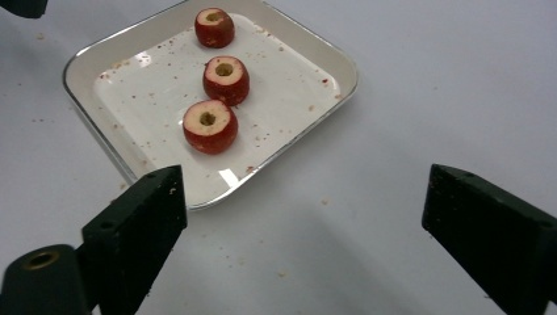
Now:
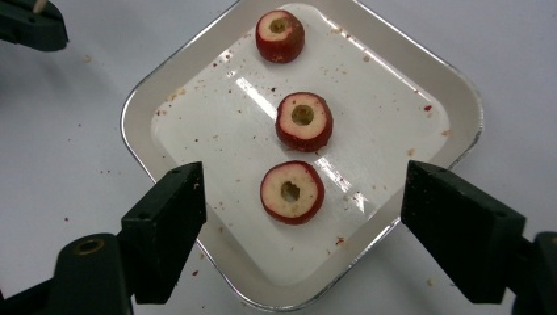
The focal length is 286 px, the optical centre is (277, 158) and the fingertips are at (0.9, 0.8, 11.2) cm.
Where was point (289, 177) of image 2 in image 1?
[208, 109]
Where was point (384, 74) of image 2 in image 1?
[293, 59]
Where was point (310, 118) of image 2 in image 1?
[230, 72]
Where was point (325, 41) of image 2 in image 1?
[251, 37]
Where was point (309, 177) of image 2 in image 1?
[224, 108]
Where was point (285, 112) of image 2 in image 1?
[211, 67]
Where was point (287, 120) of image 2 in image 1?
[211, 72]
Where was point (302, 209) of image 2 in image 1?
[216, 129]
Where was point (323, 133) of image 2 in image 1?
[240, 82]
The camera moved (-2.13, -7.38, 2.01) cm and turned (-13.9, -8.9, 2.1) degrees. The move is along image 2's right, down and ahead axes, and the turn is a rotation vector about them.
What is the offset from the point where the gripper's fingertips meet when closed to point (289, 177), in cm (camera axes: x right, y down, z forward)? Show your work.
Same point in image 1: (208, 109)
Lens distortion: small
Corrected for the turn = (208, 109) rotated by (13.9, 8.9, -2.1) degrees = (247, 37)
Parallax in y = 37 - 177 = -140 px
Pixels from centre = 37 - 158 = -121 px
Depth = (focal length * move down - pixels from centre * move ahead) / parallax = (286 * (-7.38) - (-121) * 2.01) / (-140) = (-2110.68 - (-243.21)) / (-140) = -1867.47 / (-140) = 13.3 cm
Right of the camera = (x - centre x) * depth / focal length = (289 - 277) * 13.3 / 286 = 0.6 cm
Down from the camera = (y - centre y) * depth / focal length = (177 - 158) * 13.3 / 286 = 0.9 cm
From the fingertips = (right, down, depth) - fingertips = (0.6, 0.9, 13.3) - (0.9, 0.8, 11.2) = (-0.3, 0.1, 2.1) cm
Between the fingers? no
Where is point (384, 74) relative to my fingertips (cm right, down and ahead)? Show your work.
Same point in image 1: (293, 59)
Lens distortion: small
Corrected for the turn = (293, 59) rotated by (13.9, 8.9, -2.1) degrees = (338, -33)
Parallax in y = -33 - 74 = -107 px
Pixels from centre = -33 - 158 = -191 px
Depth = (focal length * move down - pixels from centre * move ahead) / parallax = (286 * (-7.38) - (-191) * 2.01) / (-107) = (-2110.68 - (-383.91)) / (-107) = -1726.77 / (-107) = 16.1 cm
Right of the camera = (x - centre x) * depth / focal length = (384 - 277) * 16.1 / 286 = 6.0 cm
Down from the camera = (y - centre y) * depth / focal length = (74 - 158) * 16.1 / 286 = -4.7 cm
From the fingertips = (right, down, depth) - fingertips = (6.0, -4.7, 16.1) - (0.9, 0.8, 11.2) = (5.1, -5.5, 4.9) cm
Between the fingers? no
